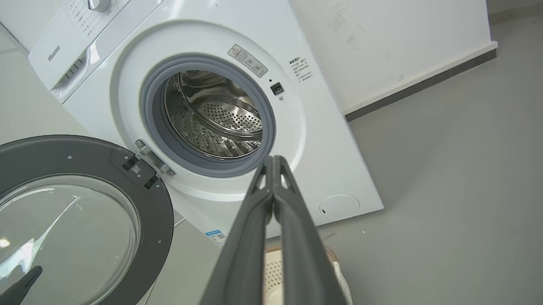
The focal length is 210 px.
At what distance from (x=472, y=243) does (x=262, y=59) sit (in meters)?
0.617

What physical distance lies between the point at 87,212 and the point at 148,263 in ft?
0.664

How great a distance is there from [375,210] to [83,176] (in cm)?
76.0

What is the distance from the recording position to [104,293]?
0.488 metres

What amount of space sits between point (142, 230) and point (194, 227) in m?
0.634

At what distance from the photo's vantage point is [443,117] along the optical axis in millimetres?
770

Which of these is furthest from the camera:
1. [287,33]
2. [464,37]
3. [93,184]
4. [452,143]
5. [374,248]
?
[464,37]

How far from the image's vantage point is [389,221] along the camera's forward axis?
599 mm

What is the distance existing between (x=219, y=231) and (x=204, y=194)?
17.9 centimetres

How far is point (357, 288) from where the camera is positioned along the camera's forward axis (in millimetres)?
519

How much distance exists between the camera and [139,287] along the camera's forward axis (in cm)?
53.6

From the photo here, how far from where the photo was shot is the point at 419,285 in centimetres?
45.3

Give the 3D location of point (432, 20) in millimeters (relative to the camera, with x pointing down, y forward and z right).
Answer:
(-517, 802, 646)

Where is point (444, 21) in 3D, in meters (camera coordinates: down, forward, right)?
(-0.513, 0.800, 0.696)

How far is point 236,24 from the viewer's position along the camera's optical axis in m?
0.373

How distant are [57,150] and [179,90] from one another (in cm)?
49.0

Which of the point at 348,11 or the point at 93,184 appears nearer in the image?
the point at 93,184

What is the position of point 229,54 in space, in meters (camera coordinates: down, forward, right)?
(-0.194, 0.424, -0.080)

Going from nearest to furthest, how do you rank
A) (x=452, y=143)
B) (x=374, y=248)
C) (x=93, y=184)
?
1. (x=93, y=184)
2. (x=374, y=248)
3. (x=452, y=143)

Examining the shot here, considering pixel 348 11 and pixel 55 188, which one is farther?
pixel 348 11

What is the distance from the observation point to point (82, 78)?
1.542 ft

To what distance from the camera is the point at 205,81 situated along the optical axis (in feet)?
2.785

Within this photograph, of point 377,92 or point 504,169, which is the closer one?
point 504,169
